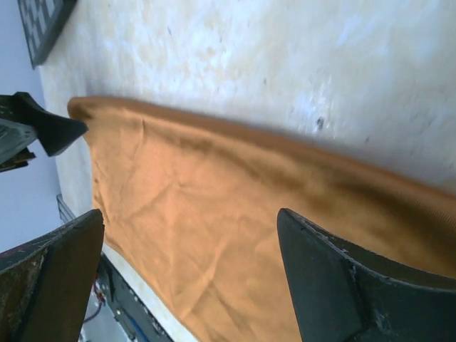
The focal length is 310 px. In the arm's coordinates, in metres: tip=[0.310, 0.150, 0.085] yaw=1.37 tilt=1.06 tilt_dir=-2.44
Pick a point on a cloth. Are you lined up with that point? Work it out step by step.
Cloth: at (199, 176)
Where the gripper would land if it went straight down: (284, 187)
Offset right in the image ≈ -0.090 m
Offset up in the image ≈ -0.016 m, ignoring height (the point only appears above the landing spot because of the viewpoint)
Image right, in the arm's axes = (cos(yaw), sin(yaw)) = (cos(1.37), sin(1.37)) = (0.199, 0.980)
Image up, in the arm's axes = (-sin(yaw), cos(yaw)) = (-0.980, 0.199)
Move = offset right · image right + offset up · image up = -0.090 · (0.199, 0.980) + (-0.016) · (-0.980, 0.199) = (-0.002, -0.091) m
New position = tip + move = (0.310, 0.150) + (-0.002, -0.091) = (0.308, 0.059) m
Length of the move = √((-0.002)² + (-0.091)²) = 0.091 m
Lined up (within 0.02 m)? 0.091 ≥ 0.02, so no
